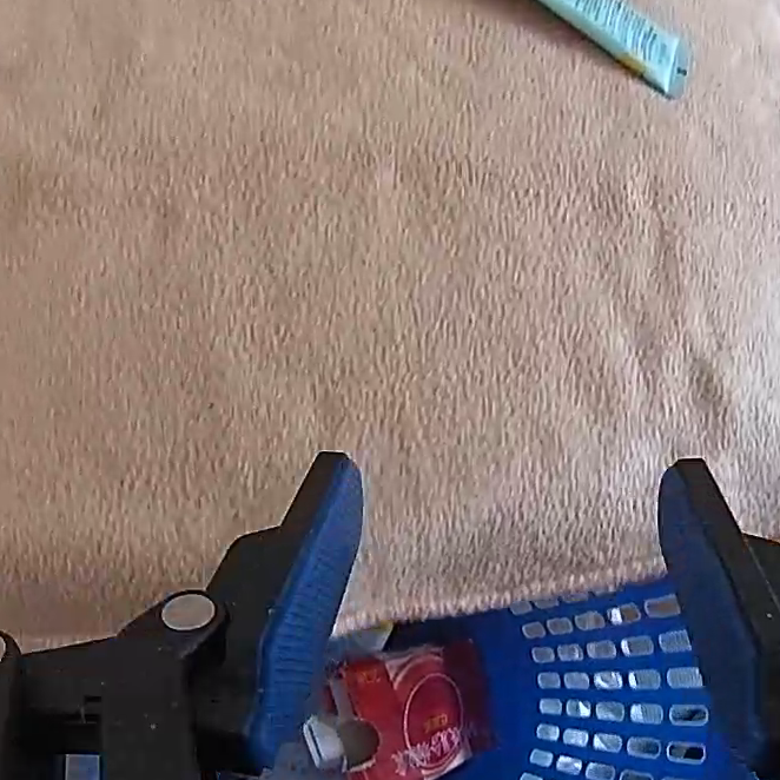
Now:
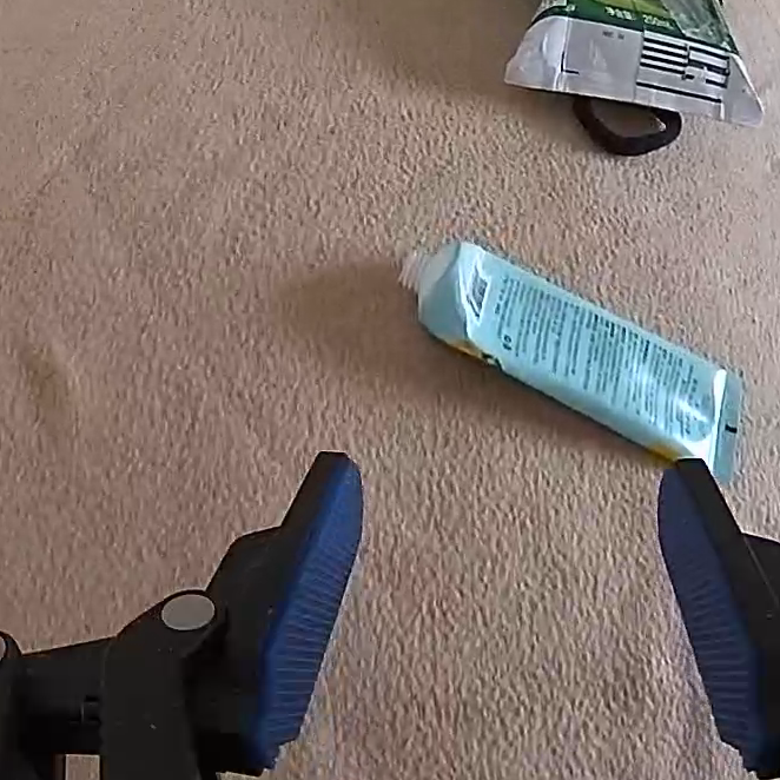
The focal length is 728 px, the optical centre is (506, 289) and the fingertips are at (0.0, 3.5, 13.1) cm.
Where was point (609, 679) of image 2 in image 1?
[595, 189]
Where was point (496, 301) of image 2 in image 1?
out of view
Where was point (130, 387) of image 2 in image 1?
out of view
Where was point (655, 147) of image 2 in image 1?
out of view
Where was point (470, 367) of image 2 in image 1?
out of view
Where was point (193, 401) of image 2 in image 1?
out of view
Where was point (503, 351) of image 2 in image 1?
out of view
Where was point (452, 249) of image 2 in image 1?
out of view
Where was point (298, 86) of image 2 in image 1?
out of view
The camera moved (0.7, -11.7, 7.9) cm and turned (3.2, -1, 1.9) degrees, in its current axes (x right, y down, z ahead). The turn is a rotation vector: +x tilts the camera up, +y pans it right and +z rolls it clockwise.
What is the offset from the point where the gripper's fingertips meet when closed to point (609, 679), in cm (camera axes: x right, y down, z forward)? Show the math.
Match in image 1: (595, 189)
Lens distortion: too large to triangulate
Depth by eye ≈ 16.0 cm
Right of the camera ≈ 2.6 cm
Down from the camera ≈ 9.6 cm
Offset = (right, down, depth) − fingertips = (2.6, 9.6, 16.0) − (0.0, 3.5, 13.1) = (2.6, 6.1, 2.9) cm
Between the fingers? no
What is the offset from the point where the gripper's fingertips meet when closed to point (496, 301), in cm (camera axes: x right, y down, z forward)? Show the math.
Match in image 1: out of view, so can't triangulate
Depth by eye ≈ 18.9 cm
Right of the camera = (x − centre x) × depth ÷ focal length = (496 − 506) × 18.9 ÷ 728 = -0.3 cm
Down from the camera = (y − centre y) × depth ÷ focal length = (301 − 289) × 18.9 ÷ 728 = 0.3 cm
Offset = (right, down, depth) − fingertips = (-0.3, 0.3, 18.9) − (0.0, 3.5, 13.1) = (-0.3, -3.2, 5.8) cm
Between the fingers? no
